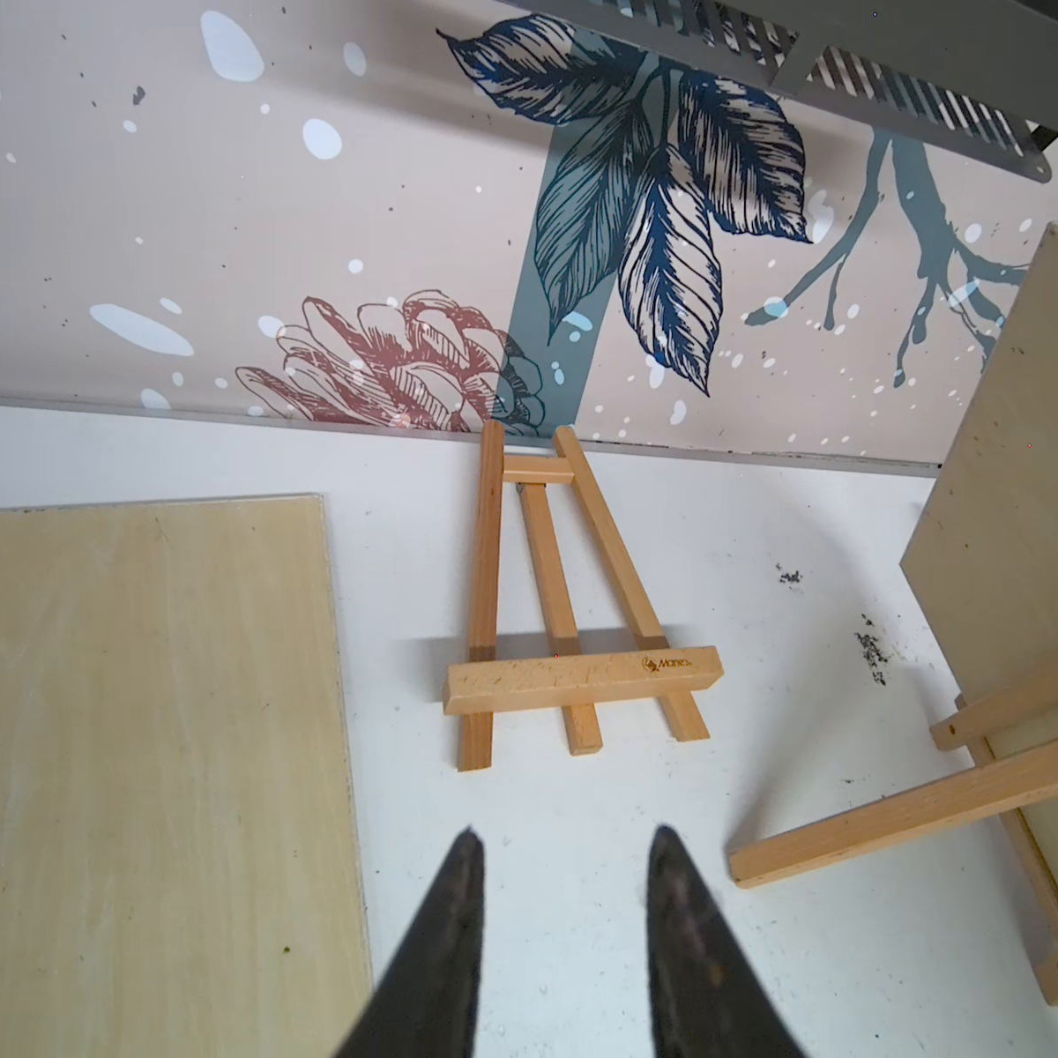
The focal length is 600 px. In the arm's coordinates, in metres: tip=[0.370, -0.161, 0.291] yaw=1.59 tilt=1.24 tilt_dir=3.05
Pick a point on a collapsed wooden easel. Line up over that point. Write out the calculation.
Collapsed wooden easel: pixel (569, 681)
Going straight down, the gripper lands at: (392, 1032)
Offset right in the picture ≈ 0.075 m
Offset up in the picture ≈ 0.159 m
Picture right, in the arm's axes = (cos(yaw), sin(yaw)) = (cos(1.59), sin(1.59)) = (-0.019, 1.000)
Picture up, in the arm's axes = (-sin(yaw), cos(yaw)) = (-1.000, -0.019)
Move = offset right × picture right + offset up × picture up = 0.075 × (-0.019, 1.000) + 0.159 × (-1.000, -0.019) = (-0.160, 0.072) m
Goal = tip + move = (0.370, -0.161) + (-0.160, 0.072) = (0.210, -0.089) m
Length of the move = √((-0.160)² + 0.072²) = 0.175 m
Lined up to begin with (within 0.02 m)? 0.175 ≥ 0.02, so no
